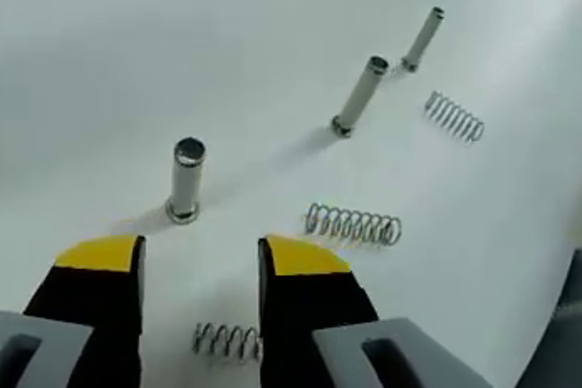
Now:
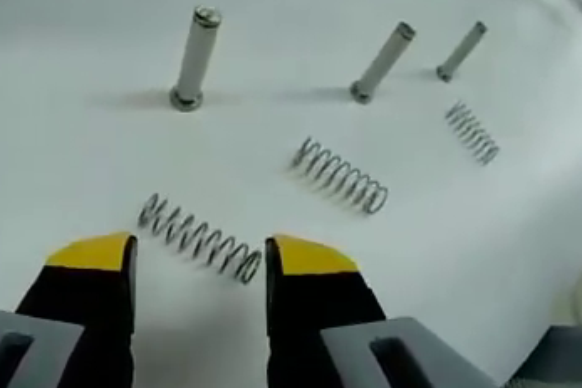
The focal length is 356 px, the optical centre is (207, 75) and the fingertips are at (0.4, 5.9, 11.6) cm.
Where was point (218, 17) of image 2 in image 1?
[200, 150]
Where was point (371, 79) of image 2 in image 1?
[351, 114]
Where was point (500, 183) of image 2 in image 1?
[491, 158]
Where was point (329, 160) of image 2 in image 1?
[338, 215]
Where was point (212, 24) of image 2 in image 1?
[195, 162]
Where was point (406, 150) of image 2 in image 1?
[401, 167]
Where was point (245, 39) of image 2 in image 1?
[214, 115]
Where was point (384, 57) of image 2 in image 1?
[360, 93]
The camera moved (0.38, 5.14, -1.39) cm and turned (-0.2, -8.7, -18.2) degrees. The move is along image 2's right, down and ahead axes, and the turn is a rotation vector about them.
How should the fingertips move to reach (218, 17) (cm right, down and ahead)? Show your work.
Match in image 1: (200, 150)
Lens distortion: small
With the camera's turn undone = (200, 150) rotated by (0.2, 8.7, 18.2) degrees = (230, 152)
Disparity in y = 152 - 17 = 135 px
Pixels from centre = 152 - 75 = 77 px
Depth = (focal length · move down - pixels from centre · move ahead) / disparity = (356 · 5.14 - 77 · (-1.39)) / 135 = (1829.84 - (-107.03)) / 135 = 1936.87 / 135 = 14.3 cm
Right of the camera = (x - centre x) · depth / focal length = (218 - 207) · 14.3 / 356 = 0.4 cm
Down from the camera = (y - centre y) · depth / focal length = (17 - 75) · 14.3 / 356 = -2.3 cm
Offset = (right, down, depth) - fingertips = (0.4, -2.3, 14.3) - (0.4, 5.9, 11.6) = (0.0, -8.2, 2.7) cm
Between the fingers? no
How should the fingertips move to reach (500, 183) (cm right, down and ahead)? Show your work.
Match in image 1: (491, 158)
Lens distortion: too large to triangulate
Estimated depth ≈ 18.8 cm
Right of the camera ≈ 21.8 cm
Down from the camera ≈ 8.0 cm
Offset = (right, down, depth) - fingertips = (21.8, 8.0, 18.8) - (0.4, 5.9, 11.6) = (21.4, 2.1, 7.2) cm
Between the fingers? no
